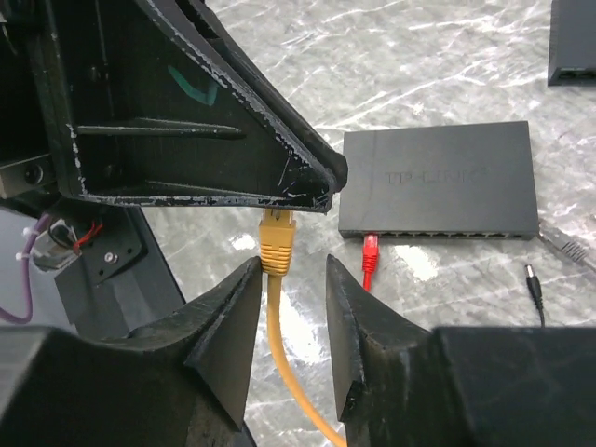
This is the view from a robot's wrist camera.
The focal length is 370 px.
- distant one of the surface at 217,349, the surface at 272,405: surface at 272,405
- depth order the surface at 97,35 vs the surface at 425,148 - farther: surface at 425,148
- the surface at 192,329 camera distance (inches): 3.1
